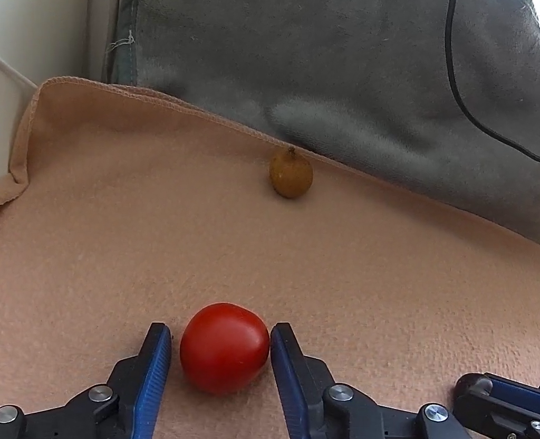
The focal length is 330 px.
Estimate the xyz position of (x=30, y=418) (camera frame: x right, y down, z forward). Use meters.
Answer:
(-0.061, 0.051, 0.055)

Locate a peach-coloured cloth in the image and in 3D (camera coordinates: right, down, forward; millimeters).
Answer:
(68, 235), at (-92, 6, 129)

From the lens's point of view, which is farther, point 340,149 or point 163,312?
point 340,149

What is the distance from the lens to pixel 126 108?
16.2 centimetres

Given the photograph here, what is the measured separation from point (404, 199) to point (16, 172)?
0.848ft

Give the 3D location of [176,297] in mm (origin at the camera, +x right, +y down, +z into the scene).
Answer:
(-39, 32, 128)

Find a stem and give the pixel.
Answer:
(291, 151)

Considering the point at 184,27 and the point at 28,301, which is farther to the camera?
the point at 184,27

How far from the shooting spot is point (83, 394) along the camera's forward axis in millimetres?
66

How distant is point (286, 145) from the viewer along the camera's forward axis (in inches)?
8.14

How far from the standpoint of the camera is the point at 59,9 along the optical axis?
0.13 meters

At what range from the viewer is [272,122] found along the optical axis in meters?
0.21

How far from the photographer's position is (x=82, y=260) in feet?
0.40

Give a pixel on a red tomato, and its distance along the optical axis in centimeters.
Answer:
(224, 348), 9.9 centimeters

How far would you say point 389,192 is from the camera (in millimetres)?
230

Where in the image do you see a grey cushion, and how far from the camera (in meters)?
[333,29], 0.173 meters

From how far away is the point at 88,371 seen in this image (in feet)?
0.30

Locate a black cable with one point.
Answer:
(449, 30)

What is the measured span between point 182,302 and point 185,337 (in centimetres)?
2.7

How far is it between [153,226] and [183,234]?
15mm

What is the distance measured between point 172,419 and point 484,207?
10.47 inches

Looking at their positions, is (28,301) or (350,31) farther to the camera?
(350,31)
